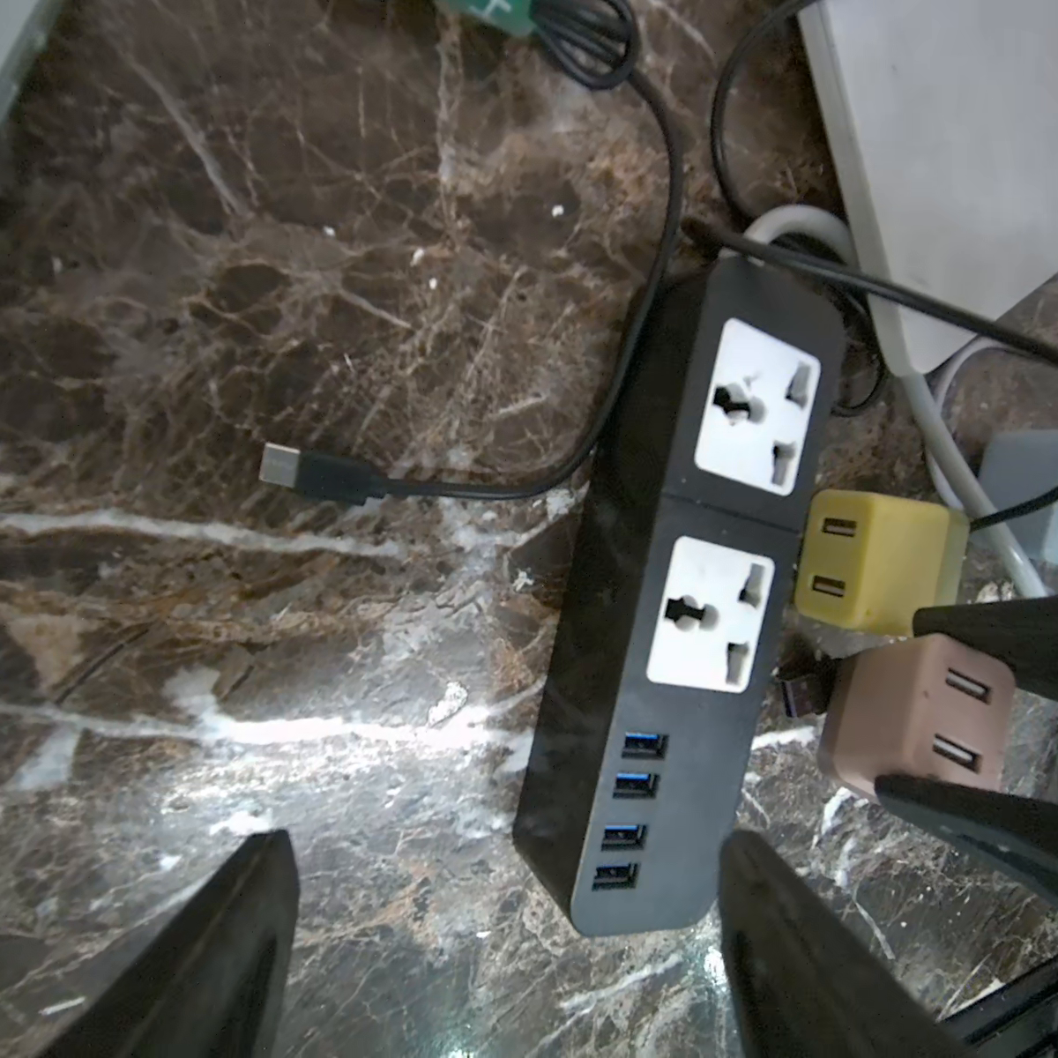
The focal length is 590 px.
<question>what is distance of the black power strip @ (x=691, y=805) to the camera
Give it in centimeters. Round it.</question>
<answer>about 15 cm</answer>
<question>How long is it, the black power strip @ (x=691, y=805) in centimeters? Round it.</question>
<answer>about 16 cm</answer>
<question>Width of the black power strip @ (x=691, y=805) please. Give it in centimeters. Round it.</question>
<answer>about 6 cm</answer>
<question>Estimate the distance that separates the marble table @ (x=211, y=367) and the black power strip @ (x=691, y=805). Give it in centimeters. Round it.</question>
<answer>about 15 cm</answer>
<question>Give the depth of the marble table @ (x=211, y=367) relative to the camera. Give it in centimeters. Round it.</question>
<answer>about 12 cm</answer>
